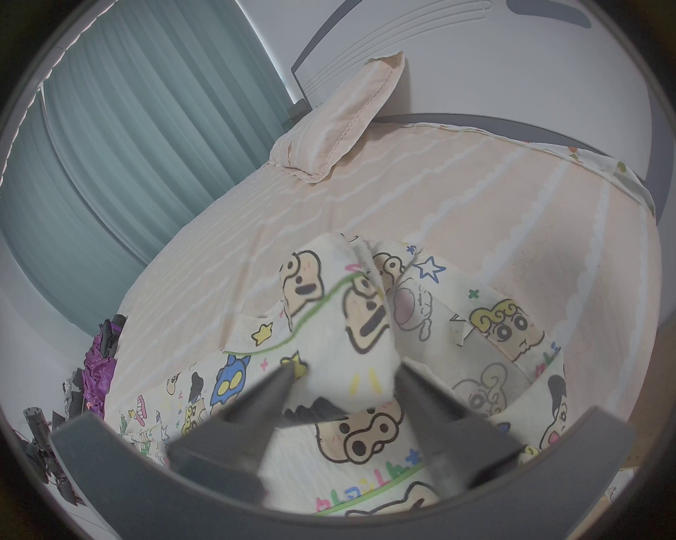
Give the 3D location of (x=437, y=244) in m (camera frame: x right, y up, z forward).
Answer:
(0.091, 0.024, 0.153)

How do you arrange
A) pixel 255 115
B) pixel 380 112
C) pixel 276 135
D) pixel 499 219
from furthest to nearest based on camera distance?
pixel 276 135, pixel 255 115, pixel 380 112, pixel 499 219

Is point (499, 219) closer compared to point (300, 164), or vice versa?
point (499, 219)

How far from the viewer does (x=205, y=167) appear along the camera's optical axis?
1035 mm

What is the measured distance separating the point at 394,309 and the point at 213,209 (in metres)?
0.978

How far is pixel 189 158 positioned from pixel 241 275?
1.404m

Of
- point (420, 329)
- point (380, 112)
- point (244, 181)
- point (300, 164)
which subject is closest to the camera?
point (420, 329)

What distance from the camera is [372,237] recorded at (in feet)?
0.621

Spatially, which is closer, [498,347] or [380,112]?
[498,347]

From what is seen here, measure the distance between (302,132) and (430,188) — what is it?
1.248 feet

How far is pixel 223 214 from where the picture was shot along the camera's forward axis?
571mm

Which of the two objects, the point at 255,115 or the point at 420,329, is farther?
the point at 255,115

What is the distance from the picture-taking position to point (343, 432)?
0.077m

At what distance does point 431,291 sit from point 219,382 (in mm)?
182

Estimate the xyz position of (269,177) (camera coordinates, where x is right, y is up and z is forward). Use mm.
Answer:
(-246, 337, 593)

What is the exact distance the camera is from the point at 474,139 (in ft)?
0.828

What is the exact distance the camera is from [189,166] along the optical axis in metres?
0.973

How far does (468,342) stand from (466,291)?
3.9cm

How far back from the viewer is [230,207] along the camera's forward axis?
57.6 cm

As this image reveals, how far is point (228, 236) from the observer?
384mm

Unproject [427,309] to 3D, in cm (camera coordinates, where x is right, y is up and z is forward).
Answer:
(6.5, -2.8, 12.2)

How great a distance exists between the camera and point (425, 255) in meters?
0.151

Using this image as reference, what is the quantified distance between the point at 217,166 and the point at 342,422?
5.189ft
